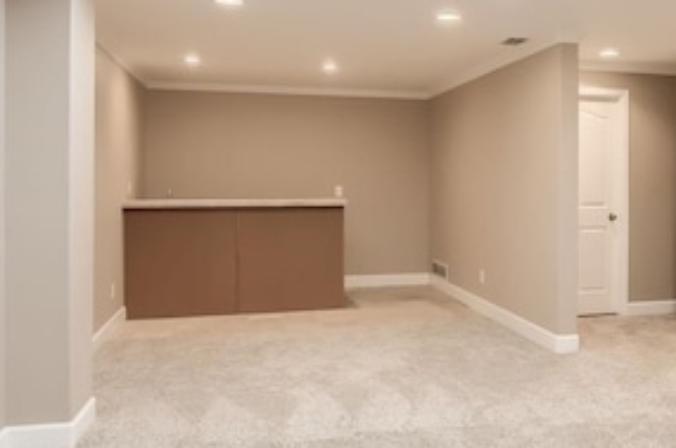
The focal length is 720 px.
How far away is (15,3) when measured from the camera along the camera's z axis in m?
3.63

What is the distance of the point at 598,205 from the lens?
21.1 ft

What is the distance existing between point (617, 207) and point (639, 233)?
342 millimetres

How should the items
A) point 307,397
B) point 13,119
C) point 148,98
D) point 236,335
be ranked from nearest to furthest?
point 13,119, point 307,397, point 236,335, point 148,98

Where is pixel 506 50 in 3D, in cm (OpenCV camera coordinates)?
(138, -142, 569)

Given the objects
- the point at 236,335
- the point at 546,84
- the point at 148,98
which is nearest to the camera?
the point at 546,84

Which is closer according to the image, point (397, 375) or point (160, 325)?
point (397, 375)

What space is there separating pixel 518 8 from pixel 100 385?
3.45 metres

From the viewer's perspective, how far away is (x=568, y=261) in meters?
5.07

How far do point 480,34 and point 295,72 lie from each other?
267 centimetres

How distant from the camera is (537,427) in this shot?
3.64m

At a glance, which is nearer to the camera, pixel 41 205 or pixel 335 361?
pixel 41 205

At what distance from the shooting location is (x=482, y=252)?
22.3ft

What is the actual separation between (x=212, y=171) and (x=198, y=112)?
677mm

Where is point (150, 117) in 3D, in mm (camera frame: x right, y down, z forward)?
(-1968, -1190, 8405)

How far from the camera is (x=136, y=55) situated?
6.53 metres

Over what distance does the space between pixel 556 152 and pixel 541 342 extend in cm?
146

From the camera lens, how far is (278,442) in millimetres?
3680

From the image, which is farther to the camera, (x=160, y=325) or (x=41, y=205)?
(x=160, y=325)

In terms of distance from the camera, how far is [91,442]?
12.6ft

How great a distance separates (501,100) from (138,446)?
3.97 meters

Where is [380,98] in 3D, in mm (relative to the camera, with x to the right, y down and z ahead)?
(553, -1527, 8726)

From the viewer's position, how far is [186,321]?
6900 mm
